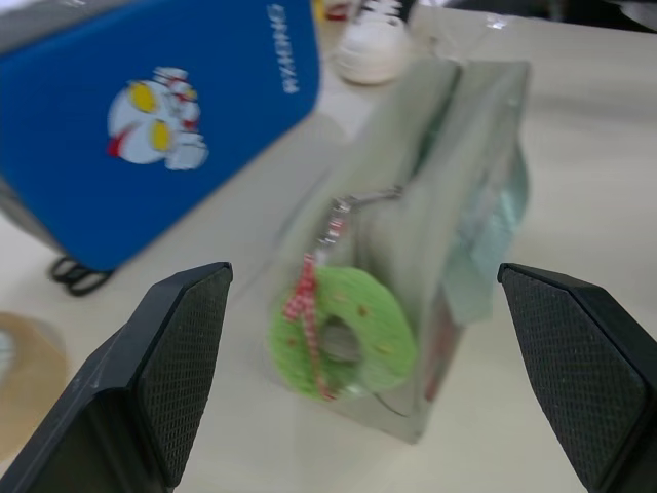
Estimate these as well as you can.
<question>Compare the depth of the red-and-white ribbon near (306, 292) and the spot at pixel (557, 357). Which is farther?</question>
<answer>The red-and-white ribbon near (306, 292).</answer>
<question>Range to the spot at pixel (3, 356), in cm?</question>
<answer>27.9 cm.</answer>
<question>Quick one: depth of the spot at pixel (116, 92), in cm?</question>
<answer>29.8 cm.</answer>
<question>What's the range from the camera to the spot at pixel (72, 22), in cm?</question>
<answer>26.8 cm.</answer>
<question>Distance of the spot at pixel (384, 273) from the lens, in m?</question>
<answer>0.172 m.</answer>
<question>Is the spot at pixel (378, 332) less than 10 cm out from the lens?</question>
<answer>No.</answer>
